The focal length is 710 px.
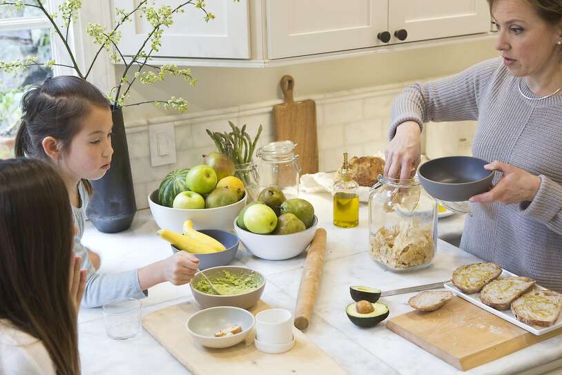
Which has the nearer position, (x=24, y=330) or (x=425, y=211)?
(x=24, y=330)

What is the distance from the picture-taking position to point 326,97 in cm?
268

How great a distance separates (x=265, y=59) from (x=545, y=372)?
1.16 metres

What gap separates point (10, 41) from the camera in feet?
7.44

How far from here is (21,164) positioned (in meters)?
1.18

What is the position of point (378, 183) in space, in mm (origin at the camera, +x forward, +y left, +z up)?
(1966, -271, 12)

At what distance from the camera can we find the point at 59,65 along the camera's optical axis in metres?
2.08

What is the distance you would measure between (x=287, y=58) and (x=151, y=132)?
1.86 ft

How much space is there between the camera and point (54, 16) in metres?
2.03

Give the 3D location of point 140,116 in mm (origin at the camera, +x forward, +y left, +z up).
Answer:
(2414, 479, 243)

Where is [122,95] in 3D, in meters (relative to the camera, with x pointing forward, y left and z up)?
(2.35, 0.53, 0.31)

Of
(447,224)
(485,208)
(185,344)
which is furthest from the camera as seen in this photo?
(447,224)

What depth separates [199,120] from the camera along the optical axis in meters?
2.47

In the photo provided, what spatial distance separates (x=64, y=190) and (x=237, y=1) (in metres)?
0.98

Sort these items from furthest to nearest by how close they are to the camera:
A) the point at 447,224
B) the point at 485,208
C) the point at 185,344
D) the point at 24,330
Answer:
the point at 447,224
the point at 485,208
the point at 185,344
the point at 24,330

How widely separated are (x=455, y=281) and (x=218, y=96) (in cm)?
117

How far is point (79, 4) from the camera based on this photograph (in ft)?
6.52

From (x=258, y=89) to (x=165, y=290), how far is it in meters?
1.00

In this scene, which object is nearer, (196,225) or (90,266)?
(90,266)

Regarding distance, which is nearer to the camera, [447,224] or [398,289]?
[398,289]

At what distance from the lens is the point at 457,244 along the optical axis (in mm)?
2191

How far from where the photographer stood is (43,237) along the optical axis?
117cm

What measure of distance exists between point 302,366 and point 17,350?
0.55 meters
